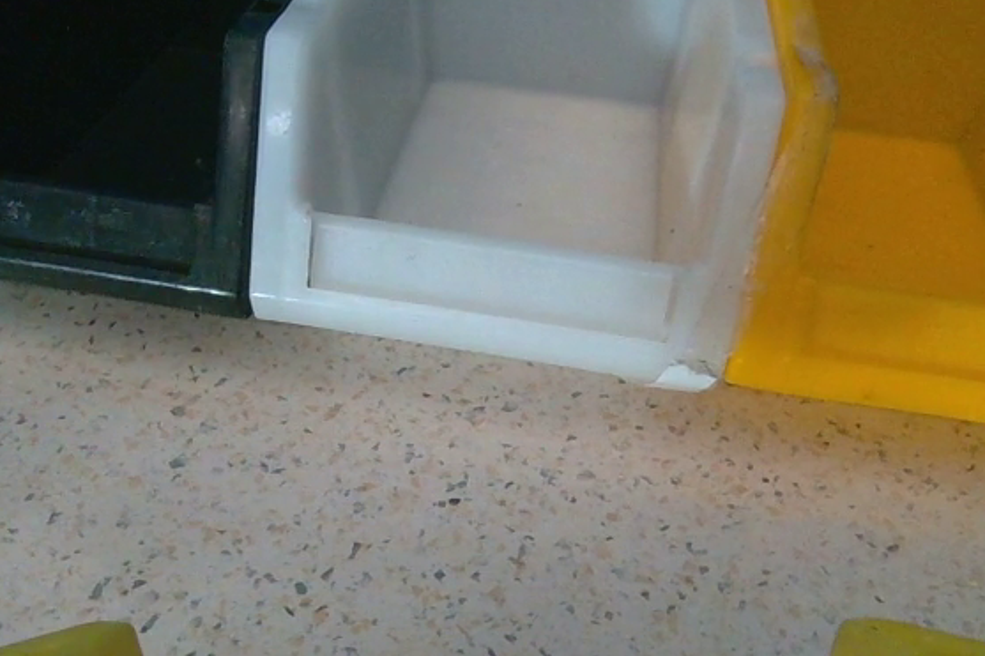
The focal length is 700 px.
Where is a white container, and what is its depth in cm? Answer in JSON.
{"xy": [515, 163], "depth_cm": 26.8}
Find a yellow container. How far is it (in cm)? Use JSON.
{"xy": [892, 297], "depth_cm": 16.1}
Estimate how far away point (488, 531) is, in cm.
17.5
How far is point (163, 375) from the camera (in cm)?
20.1
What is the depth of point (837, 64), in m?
0.26
